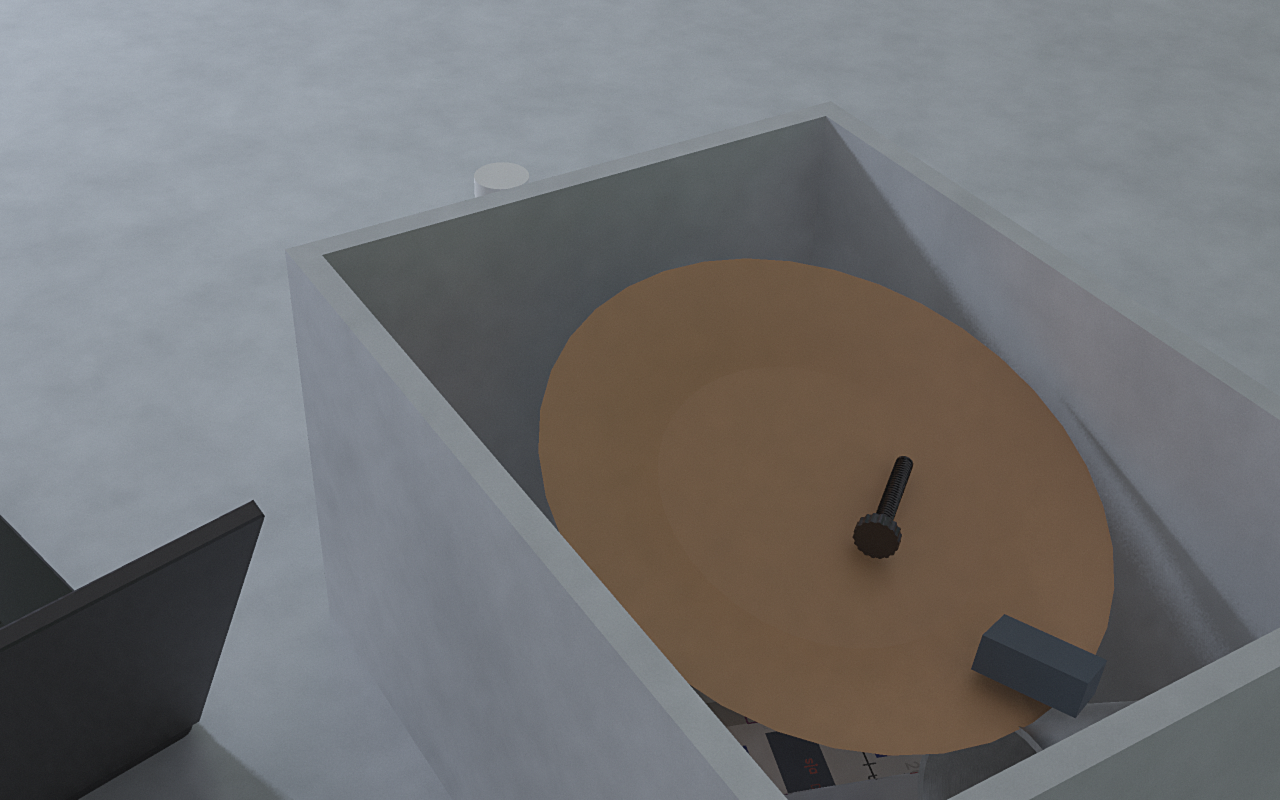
Input: Find the distance between the bolt at column 881, row 524 and the plate at column 768, row 482. [centimeters]
Output: ~5.2 centimeters
Input: Along the viewing direction, how far away is the plate at column 768, row 482 (centimeters)?
Output: ~69.0 centimeters
Input: Estimate the camera's range to the bolt at column 881, row 524. [centimeters]
Output: ~66.5 centimeters
Input: Ranking the block at column 1039, row 665 and the surface at column 978, row 103 by distance from the camera, which comes out farther?
Output: the surface at column 978, row 103
Input: Can you tell how far the surface at column 443, row 373 is from the camera (centimeters)?
Output: ~80.0 centimeters
Input: Find the distance between the surface at column 260, row 410 and the camera. [centimeters]
Output: ~99.8 centimeters
Input: Please determine how far apart the block at column 1039, row 665 and the surface at column 551, row 21 are. [centimeters]
Output: ~97.5 centimeters
